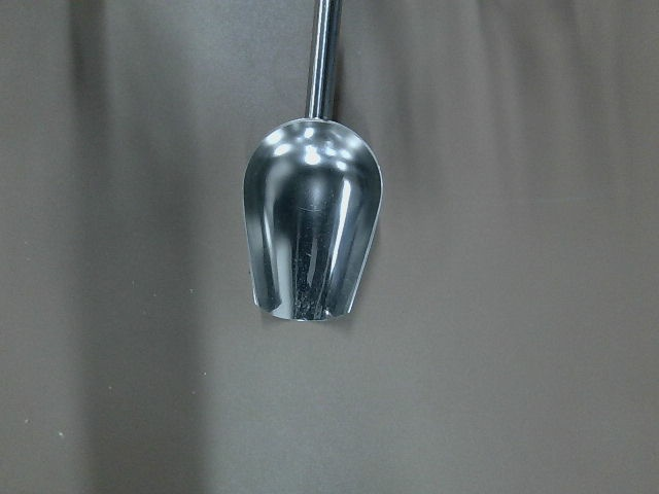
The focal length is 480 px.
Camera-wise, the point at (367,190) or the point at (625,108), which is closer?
point at (367,190)
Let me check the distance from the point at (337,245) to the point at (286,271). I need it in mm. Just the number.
41
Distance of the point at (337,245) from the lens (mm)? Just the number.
339
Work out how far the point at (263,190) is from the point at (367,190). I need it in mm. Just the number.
72
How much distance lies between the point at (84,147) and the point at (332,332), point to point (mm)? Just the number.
232
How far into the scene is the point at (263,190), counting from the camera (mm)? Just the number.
328
